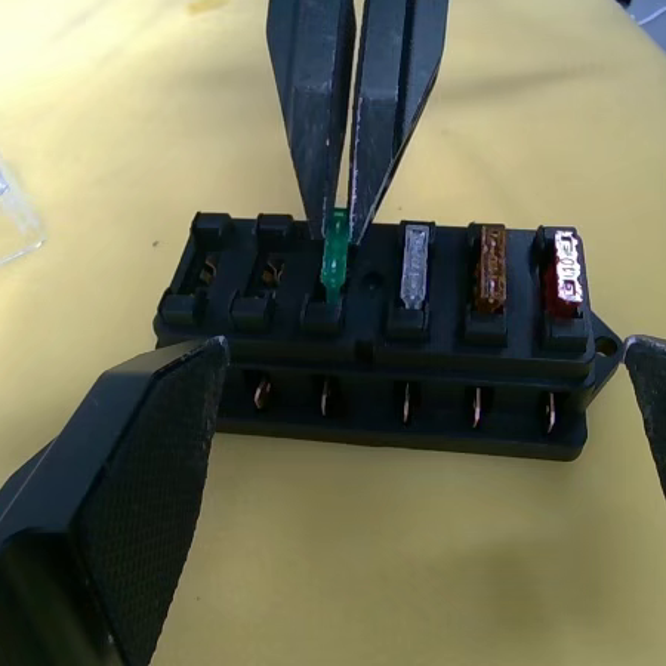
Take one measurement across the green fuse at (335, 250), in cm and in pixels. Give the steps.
Actual size ≈ 2.1 cm
Opposite edges: (330, 301), (340, 208)
Apparent size = √((340 − 330)² + (301 − 208)²) = 94 px
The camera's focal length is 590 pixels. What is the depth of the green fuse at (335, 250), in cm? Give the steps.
Distance = focal length × actual size ÷ apparent size = 590 × 2.1 ÷ 94 = 13.2 cm
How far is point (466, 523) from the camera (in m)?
0.12
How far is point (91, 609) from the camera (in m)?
0.06
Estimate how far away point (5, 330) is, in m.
0.16
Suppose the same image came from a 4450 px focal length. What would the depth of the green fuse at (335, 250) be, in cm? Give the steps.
Distance = focal length × actual size ÷ apparent size = 4450 × 2.1 ÷ 94 = 99.4 cm
